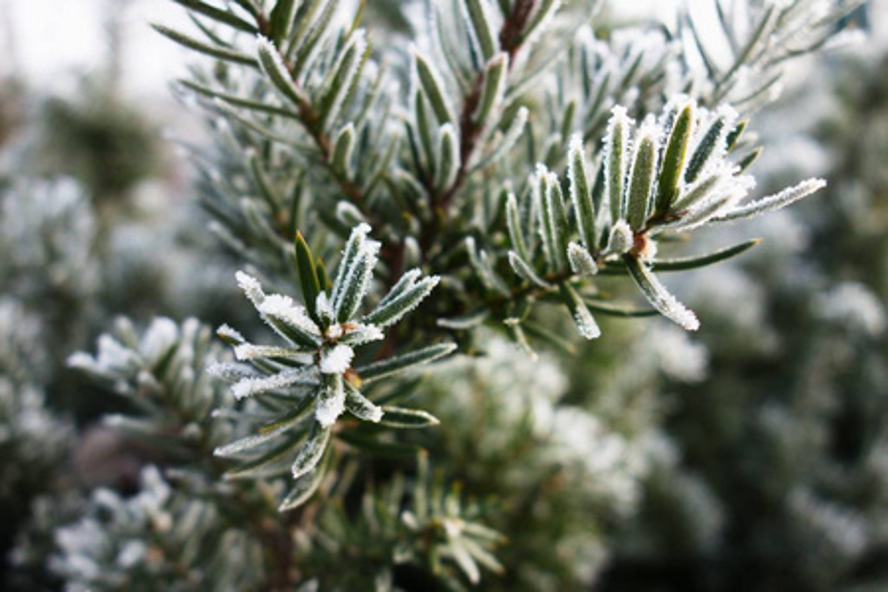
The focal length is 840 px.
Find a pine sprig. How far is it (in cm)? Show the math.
Position in the image: (318, 364)
Edge pixels: (253, 474), (377, 243)
Span in the image = sqrt((377 - 253)^2 + (474 - 243)^2) = 262 px
Real span ≈ 4.5 cm
Distance from the camera = focal length * real span / span in the image = 840 * 4.5 / 262 = 14.4 cm
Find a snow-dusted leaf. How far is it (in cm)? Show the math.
Position in the image: (581, 194)
Edge pixels: (573, 137), (591, 247)
Span in the image = sqrt((591 - 573)^2 + (247 - 137)^2) = 111 px
Real span ≈ 2.0 cm
Distance from the camera = focal length * real span / span in the image = 840 * 2.0 / 111 = 15.1 cm
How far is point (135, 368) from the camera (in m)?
0.201
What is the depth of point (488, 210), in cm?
20.3
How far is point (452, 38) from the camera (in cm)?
18.1
